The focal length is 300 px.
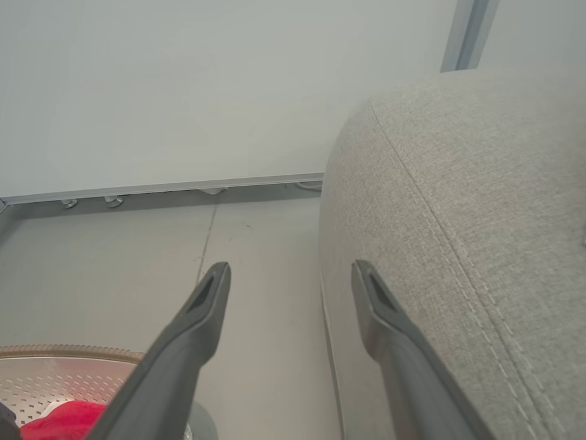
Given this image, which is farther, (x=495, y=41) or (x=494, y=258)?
(x=495, y=41)

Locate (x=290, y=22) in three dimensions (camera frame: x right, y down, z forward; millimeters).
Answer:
(-3, -312, 497)

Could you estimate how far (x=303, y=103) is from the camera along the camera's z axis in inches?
22.86

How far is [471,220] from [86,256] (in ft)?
2.321

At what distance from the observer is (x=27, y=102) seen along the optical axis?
532 millimetres

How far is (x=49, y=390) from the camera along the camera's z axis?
1.100 feet

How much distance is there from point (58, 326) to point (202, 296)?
57.4cm

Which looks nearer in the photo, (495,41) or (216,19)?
(216,19)

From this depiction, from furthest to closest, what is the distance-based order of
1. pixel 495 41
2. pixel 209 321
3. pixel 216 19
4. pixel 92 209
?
pixel 92 209 → pixel 495 41 → pixel 216 19 → pixel 209 321

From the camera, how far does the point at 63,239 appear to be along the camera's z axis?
65.8 centimetres

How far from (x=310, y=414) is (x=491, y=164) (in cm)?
37.1

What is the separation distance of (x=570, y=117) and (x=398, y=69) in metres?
0.423

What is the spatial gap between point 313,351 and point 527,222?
1.250 feet

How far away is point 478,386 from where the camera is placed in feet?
0.352

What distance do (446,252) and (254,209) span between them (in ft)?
1.961

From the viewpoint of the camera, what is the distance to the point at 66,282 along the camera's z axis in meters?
0.564

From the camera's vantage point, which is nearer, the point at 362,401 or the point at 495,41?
the point at 362,401

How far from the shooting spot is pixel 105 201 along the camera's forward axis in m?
0.764

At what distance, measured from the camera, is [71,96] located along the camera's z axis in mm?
534

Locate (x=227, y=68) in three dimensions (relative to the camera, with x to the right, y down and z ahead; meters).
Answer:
(-0.112, -0.258, 0.530)

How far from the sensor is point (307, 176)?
68.5 centimetres

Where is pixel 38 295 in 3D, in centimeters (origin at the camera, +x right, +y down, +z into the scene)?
(-48.6, 14.3, 54.0)

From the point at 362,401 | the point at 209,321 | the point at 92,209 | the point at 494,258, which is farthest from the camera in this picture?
the point at 92,209
